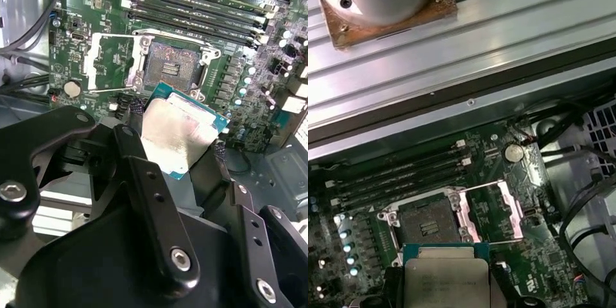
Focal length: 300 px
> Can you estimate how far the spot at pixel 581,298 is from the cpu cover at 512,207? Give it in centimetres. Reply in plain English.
The cpu cover at 512,207 and the spot at pixel 581,298 are 14.2 cm apart.
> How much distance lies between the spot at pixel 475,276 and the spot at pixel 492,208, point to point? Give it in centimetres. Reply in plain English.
The spot at pixel 475,276 and the spot at pixel 492,208 sit about 18.7 cm from each other.
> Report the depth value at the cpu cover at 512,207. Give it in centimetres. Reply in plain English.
The cpu cover at 512,207 is at a depth of 28.8 cm.
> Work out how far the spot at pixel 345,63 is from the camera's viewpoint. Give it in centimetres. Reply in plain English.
The spot at pixel 345,63 sits 35.5 cm from the camera.
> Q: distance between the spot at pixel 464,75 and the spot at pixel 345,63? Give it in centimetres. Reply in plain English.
In the real scene, the spot at pixel 464,75 and the spot at pixel 345,63 are separated by 14.5 cm, point to point.
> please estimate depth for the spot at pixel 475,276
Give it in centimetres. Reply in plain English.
The z-distance from the camera to the spot at pixel 475,276 is 15.0 cm.
